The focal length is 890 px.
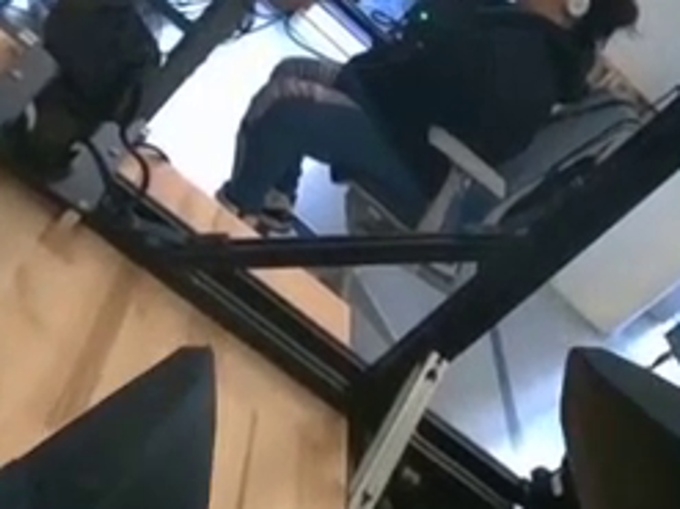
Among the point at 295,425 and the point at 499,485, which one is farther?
the point at 499,485

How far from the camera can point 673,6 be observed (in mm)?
4334

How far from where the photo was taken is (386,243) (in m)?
0.738

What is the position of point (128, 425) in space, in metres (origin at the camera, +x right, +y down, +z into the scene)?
(-0.019, 0.015, 0.081)

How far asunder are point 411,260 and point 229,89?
2.250m

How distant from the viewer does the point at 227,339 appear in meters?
0.767

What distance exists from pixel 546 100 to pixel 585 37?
198 mm

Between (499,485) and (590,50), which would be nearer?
(499,485)

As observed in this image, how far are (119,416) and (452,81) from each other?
7.309 ft

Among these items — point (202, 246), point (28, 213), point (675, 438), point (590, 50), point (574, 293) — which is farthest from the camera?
point (574, 293)

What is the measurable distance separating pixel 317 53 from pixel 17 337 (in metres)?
2.099

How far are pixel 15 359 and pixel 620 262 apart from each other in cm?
451.2

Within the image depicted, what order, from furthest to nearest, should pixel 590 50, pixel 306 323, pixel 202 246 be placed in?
pixel 590 50, pixel 306 323, pixel 202 246

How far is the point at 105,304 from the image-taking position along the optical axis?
681 millimetres

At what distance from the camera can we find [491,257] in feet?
2.416

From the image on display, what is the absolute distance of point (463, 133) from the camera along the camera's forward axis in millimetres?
2286

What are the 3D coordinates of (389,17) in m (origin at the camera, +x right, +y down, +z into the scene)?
(0.136, -0.654, 2.440)

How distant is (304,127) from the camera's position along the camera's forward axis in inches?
94.41

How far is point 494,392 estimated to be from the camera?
11.291 ft

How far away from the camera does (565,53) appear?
7.389ft

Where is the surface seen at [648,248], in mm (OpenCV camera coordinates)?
(1612, -32, 4690)

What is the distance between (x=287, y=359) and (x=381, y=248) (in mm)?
139

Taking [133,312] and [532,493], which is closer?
[133,312]
